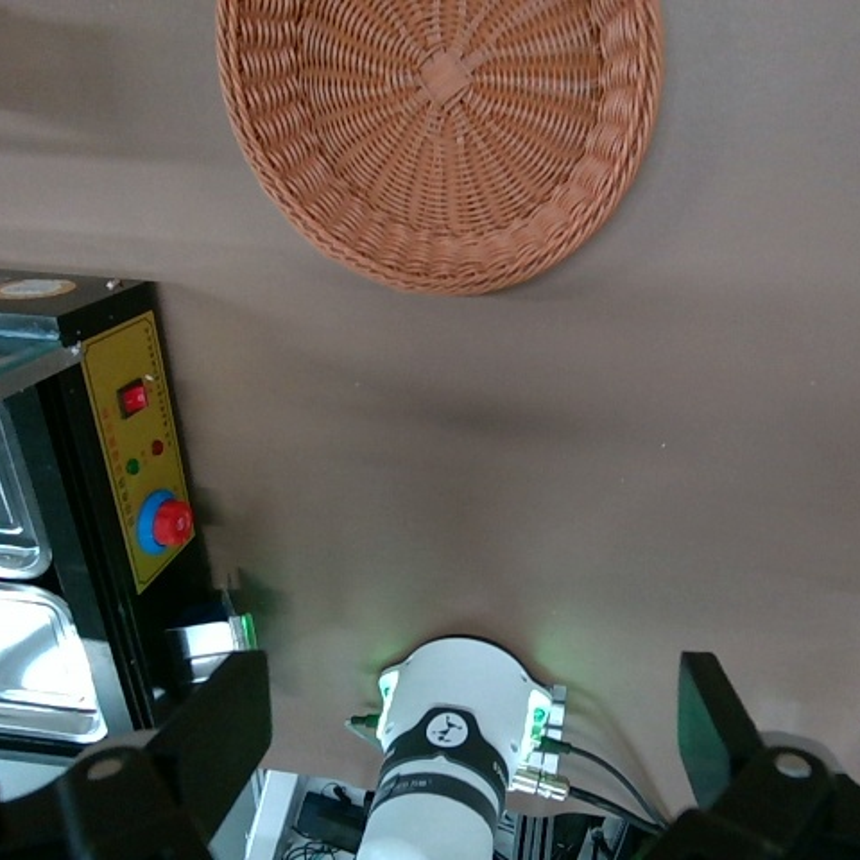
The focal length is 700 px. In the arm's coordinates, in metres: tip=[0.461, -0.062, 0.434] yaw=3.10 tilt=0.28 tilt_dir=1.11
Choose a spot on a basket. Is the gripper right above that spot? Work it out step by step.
Basket: at (438, 129)
Going straight down, the gripper lands at: (575, 285)
Gap right in the picture ≈ -0.102 m
Gap up in the picture ≈ 0.115 m
Picture right, in the arm's axes = (cos(yaw), sin(yaw)) = (cos(3.10), sin(3.10)) = (-0.999, 0.042)
Picture up, in the arm's axes = (-sin(yaw), cos(yaw)) = (-0.042, -0.999)
Move = gap right × picture right + gap up × picture up = -0.102 × (-0.999, 0.042) + 0.115 × (-0.042, -0.999) = (0.097, -0.119) m
New position = tip + move = (0.461, -0.062) + (0.097, -0.119) = (0.558, -0.181) m
Distance to move = √(0.097² + (-0.119)²) = 0.154 m
Lined up (within 0.02 m)? 0.154 ≥ 0.02, so no
